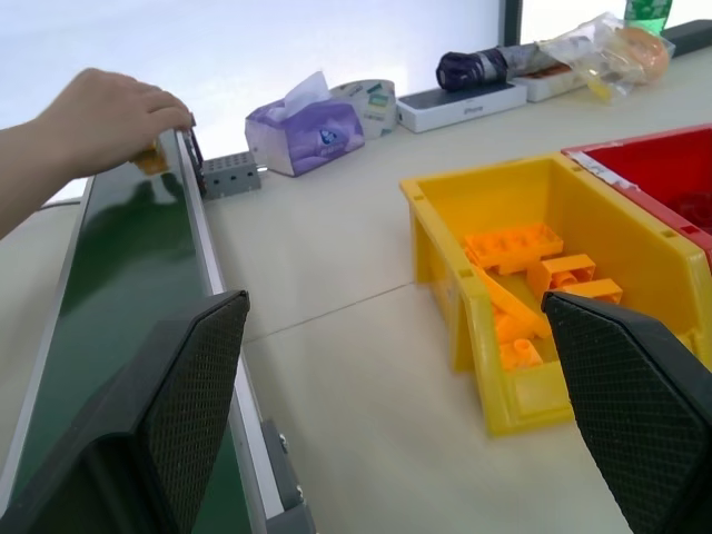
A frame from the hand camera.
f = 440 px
camera range to point (263, 259) = 15.5 inches
camera depth of point (658, 267) = 8.8 inches
camera-to-point (602, 274) distance = 10.7 inches
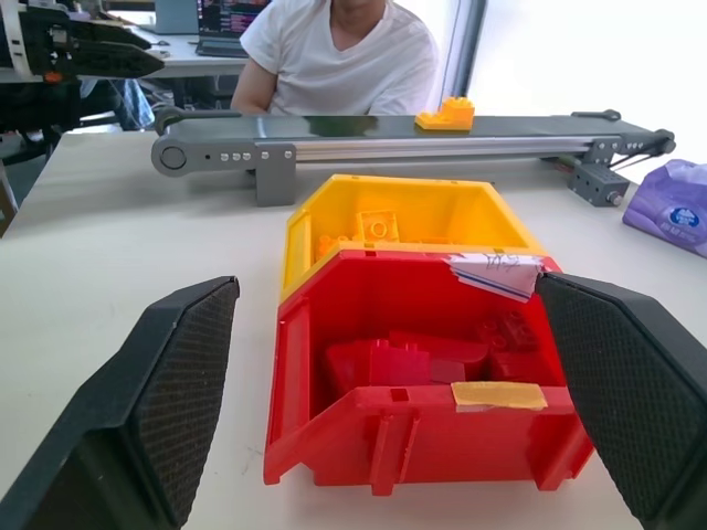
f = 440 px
camera range to point (346, 337) = 11.1 inches
camera depth of point (441, 123) = 21.4 inches
camera-to-point (288, 87) distance = 36.9 inches
